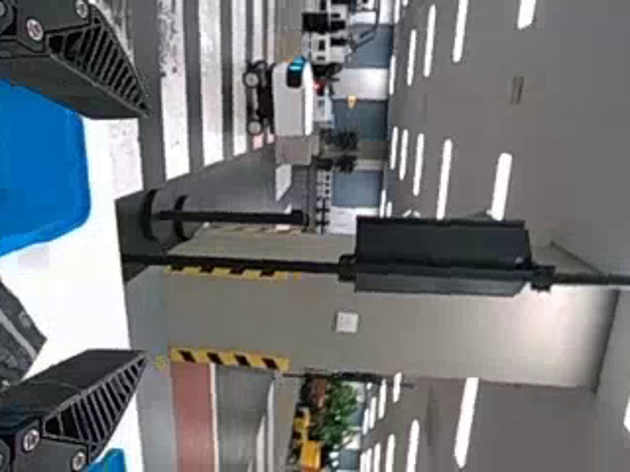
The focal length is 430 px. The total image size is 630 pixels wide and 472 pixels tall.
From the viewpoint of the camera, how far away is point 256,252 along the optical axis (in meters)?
2.77

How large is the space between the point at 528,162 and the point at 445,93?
353.6 centimetres

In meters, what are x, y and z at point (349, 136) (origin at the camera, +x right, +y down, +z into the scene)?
(1.024, -3.002, 12.865)

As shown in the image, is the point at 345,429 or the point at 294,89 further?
the point at 345,429

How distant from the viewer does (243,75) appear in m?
4.37

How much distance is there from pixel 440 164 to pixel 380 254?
5.48 meters

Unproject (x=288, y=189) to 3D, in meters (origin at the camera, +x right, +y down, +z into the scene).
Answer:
(-0.533, -0.919, 8.430)

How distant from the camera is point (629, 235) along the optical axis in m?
2.39

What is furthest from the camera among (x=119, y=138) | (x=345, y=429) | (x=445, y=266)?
(x=345, y=429)

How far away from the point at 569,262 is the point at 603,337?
1.689ft

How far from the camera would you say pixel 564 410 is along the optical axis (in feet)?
10.12

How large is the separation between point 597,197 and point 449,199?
351.0cm

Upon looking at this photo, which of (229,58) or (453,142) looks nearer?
(229,58)

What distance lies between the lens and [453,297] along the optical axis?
2546mm

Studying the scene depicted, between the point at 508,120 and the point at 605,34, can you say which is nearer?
the point at 605,34

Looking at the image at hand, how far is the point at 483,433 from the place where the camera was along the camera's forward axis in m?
4.58

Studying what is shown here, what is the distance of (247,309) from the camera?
2.66 meters

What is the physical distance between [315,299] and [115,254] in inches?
78.94

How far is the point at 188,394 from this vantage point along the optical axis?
3.29 m

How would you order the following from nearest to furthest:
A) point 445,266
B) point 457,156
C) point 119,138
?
point 445,266 < point 119,138 < point 457,156

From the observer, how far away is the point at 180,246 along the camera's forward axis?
9.301 ft

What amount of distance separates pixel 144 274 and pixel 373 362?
4.880 ft

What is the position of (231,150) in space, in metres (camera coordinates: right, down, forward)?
(-0.823, -0.842, 4.150)
